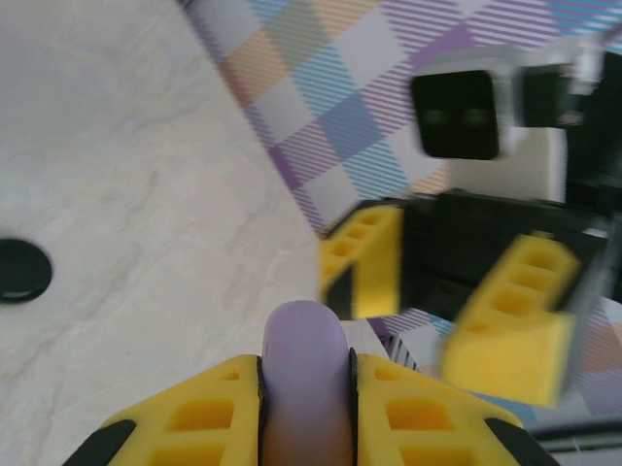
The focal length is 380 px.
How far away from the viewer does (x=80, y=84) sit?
1.284ft

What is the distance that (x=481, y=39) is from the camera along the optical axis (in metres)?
0.533

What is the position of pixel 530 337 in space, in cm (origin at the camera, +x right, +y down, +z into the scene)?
(6.6, 3.0, 11.1)

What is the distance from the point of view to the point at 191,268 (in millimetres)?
416

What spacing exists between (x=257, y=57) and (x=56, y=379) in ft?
1.882

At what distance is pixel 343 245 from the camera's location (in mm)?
175

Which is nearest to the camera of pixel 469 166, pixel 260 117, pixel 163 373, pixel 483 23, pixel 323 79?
pixel 469 166

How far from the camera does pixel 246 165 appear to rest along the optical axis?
575 millimetres

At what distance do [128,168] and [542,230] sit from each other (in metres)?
0.383

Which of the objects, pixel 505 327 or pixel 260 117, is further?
pixel 260 117

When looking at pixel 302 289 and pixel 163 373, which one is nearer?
pixel 163 373

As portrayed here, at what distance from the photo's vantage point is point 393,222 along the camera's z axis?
0.179 metres

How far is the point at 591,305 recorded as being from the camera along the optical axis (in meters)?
0.131

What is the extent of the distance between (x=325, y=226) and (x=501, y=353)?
0.625 m

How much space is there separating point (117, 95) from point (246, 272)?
25.3cm

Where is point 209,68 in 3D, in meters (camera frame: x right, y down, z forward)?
(-0.151, -0.261, 0.597)

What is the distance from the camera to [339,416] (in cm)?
7.3

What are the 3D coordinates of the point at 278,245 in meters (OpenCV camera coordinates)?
(-0.040, 0.016, 0.561)

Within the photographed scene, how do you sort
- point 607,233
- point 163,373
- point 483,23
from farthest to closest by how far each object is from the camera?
point 483,23 → point 163,373 → point 607,233

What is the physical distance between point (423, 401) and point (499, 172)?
14.4 centimetres

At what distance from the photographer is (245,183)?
1.821ft

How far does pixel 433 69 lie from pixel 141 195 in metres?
0.331

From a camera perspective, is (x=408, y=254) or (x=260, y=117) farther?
(x=260, y=117)
